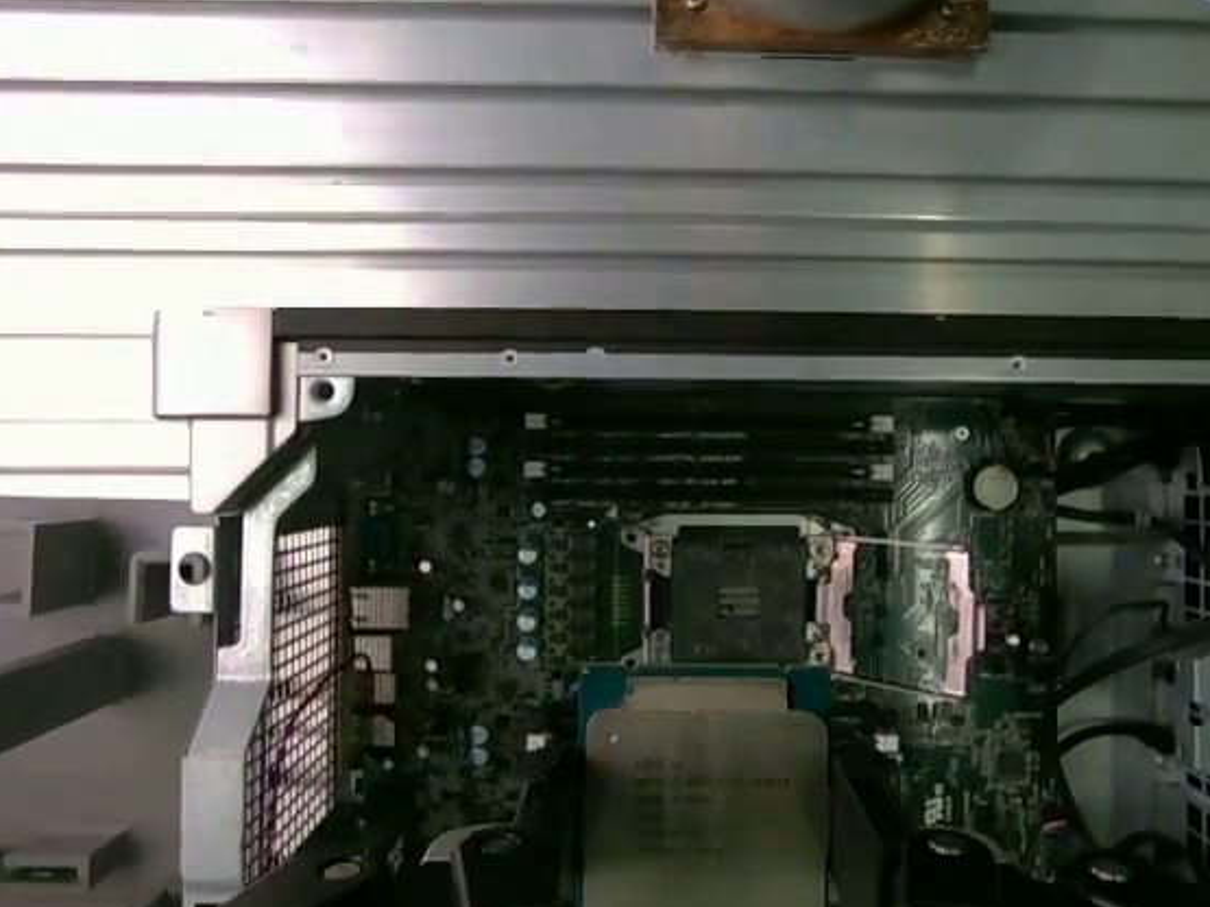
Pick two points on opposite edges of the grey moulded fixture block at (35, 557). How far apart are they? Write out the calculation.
Actual span ≈ 3.9 cm
Endpoints: (35, 522), (35, 615)
Span in the image = 615 − 522 = 93 px
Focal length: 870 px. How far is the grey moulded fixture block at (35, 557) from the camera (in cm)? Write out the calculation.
Depth = focal length × actual span / span in the image = 870 × 3.9 / 93 = 36.5 cm
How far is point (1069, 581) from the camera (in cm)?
40.0
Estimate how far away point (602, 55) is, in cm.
41.0
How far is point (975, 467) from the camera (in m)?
0.385
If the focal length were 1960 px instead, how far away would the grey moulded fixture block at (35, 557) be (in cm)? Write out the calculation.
Depth = focal length × actual span / span in the image = 1960 × 3.9 / 93 = 82.2 cm
